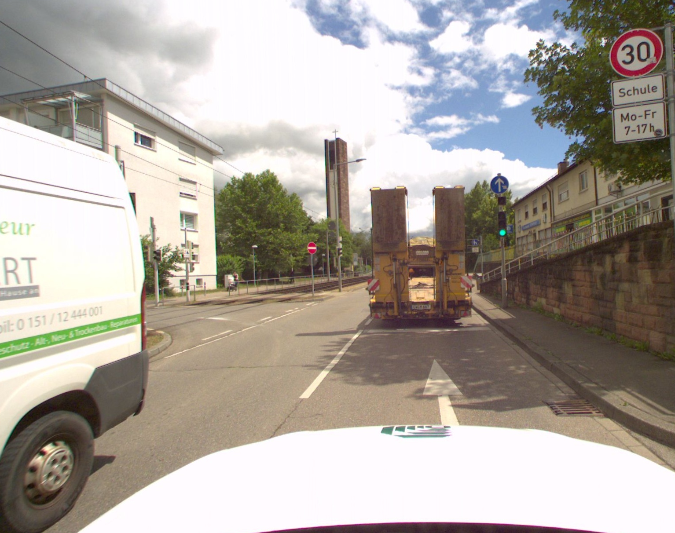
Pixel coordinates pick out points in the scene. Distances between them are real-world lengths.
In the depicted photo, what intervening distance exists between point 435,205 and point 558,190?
2616cm

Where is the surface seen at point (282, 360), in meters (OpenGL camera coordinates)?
(-0.86, -1.58, -7.57)

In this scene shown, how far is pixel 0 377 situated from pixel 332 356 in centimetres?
524

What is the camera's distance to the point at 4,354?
2.65m

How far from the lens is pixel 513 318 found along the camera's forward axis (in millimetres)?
10158

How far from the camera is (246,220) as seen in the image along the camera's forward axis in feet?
162

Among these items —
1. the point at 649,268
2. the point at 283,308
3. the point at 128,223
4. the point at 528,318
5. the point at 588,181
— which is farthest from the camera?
the point at 588,181

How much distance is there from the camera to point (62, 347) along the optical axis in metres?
3.01

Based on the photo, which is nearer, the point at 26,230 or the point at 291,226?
the point at 26,230

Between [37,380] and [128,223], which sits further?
[128,223]

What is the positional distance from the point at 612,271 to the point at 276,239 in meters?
45.4

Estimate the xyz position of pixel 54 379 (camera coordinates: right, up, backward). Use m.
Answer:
(-1.66, -0.68, -2.94)

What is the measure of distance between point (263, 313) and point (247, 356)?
8.07 m

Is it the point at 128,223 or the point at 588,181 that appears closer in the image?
the point at 128,223

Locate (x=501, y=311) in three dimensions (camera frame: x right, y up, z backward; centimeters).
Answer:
(490, -132, -1196)

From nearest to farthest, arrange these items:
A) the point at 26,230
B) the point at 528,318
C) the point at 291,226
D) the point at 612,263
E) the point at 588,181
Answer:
the point at 26,230, the point at 612,263, the point at 528,318, the point at 588,181, the point at 291,226

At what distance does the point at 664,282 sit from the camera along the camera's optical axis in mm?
5123

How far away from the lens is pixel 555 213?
31.7 m

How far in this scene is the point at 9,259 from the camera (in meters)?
2.72

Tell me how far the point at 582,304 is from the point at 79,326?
8.19 metres

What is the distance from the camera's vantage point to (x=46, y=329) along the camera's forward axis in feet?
9.48

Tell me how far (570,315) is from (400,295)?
382 cm

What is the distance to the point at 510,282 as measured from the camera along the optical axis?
46.6 feet
